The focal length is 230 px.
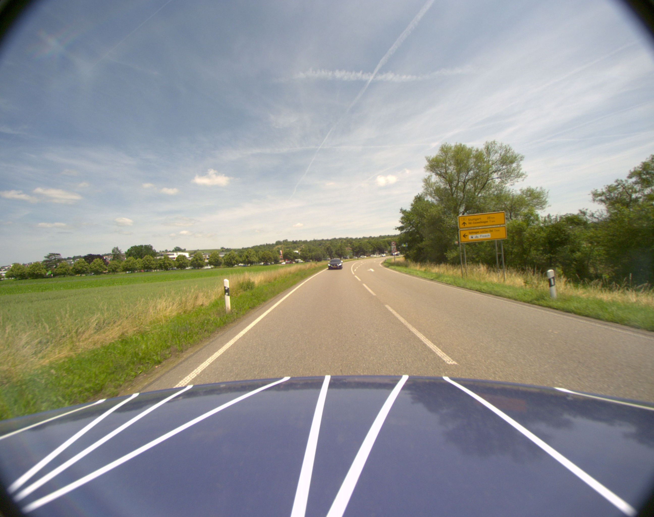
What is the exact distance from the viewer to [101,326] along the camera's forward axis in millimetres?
6288

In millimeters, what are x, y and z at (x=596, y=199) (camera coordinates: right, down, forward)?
(16301, -3731, 13965)

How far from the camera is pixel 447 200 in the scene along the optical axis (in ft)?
92.2

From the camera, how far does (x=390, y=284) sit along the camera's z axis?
13473mm

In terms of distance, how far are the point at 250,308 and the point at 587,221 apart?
21795 millimetres

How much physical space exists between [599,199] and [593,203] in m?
0.36

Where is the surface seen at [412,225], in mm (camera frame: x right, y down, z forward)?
(16363, -6798, 44486)

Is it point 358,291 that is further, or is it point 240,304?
point 358,291

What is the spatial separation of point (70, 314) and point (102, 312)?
1675 mm

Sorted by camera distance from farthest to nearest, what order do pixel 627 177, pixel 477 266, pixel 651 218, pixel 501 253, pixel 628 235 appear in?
pixel 477 266 > pixel 501 253 > pixel 627 177 > pixel 628 235 > pixel 651 218

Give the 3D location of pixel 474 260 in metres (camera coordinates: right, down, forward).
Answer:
(14.91, -0.07, 23.35)

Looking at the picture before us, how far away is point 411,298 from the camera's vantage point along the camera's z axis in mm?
8868

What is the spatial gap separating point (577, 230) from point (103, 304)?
93.8 ft

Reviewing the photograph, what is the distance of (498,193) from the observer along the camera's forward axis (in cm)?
2859

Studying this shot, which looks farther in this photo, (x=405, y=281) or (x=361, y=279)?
(x=361, y=279)

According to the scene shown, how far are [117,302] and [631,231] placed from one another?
80.8 ft

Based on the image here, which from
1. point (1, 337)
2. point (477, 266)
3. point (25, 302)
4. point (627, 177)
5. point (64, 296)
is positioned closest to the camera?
point (1, 337)

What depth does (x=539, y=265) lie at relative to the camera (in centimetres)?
1626

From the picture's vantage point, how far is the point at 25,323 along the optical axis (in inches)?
282

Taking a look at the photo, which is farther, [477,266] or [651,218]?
[477,266]

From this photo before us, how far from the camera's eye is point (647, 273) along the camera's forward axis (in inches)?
443

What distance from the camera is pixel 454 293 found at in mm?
9553

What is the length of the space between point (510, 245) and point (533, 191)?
15.3m
